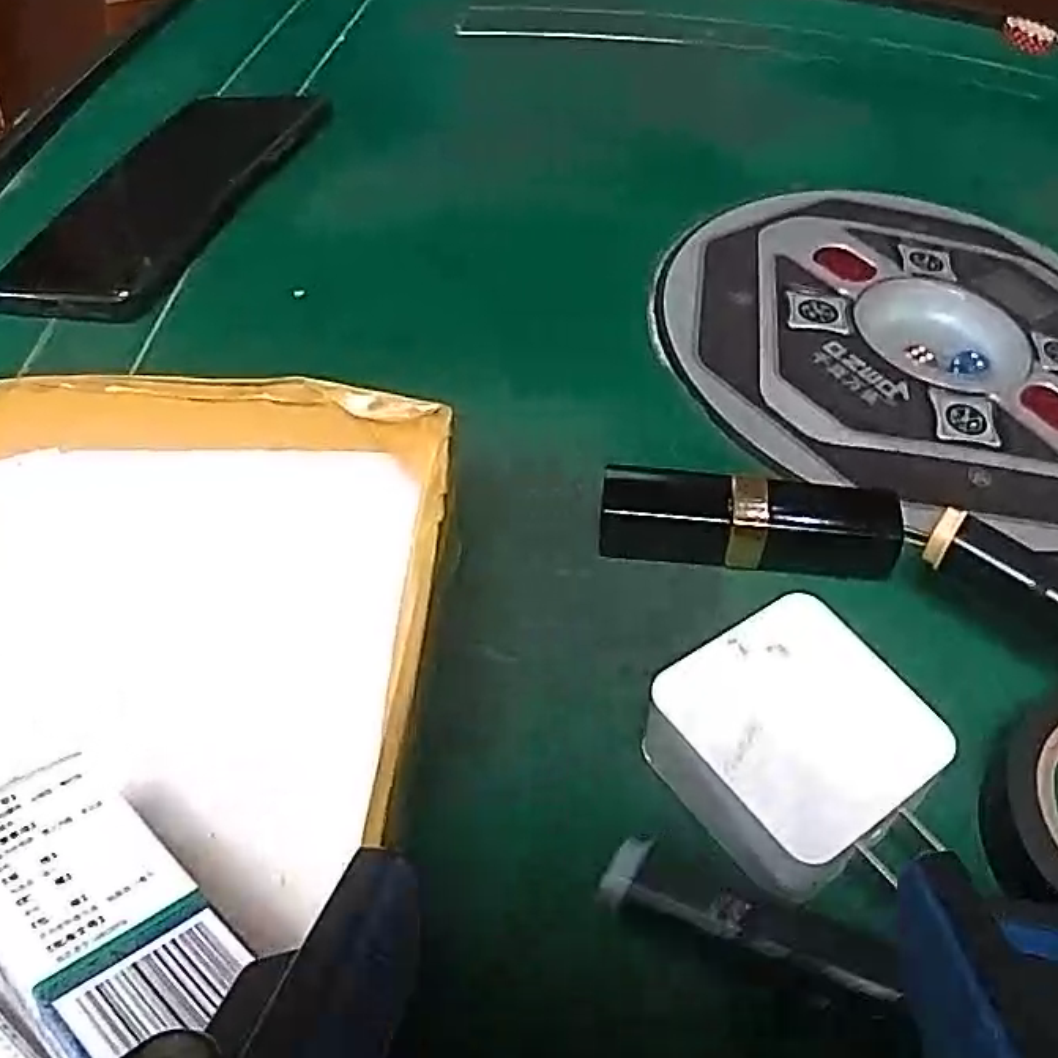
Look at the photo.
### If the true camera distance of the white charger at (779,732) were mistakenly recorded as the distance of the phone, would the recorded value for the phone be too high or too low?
too low

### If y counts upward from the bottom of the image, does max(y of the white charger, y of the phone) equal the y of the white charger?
no

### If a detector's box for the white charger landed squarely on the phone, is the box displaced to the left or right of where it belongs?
left

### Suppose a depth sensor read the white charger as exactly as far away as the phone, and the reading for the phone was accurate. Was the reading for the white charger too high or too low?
too high

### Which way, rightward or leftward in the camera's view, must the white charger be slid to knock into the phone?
leftward

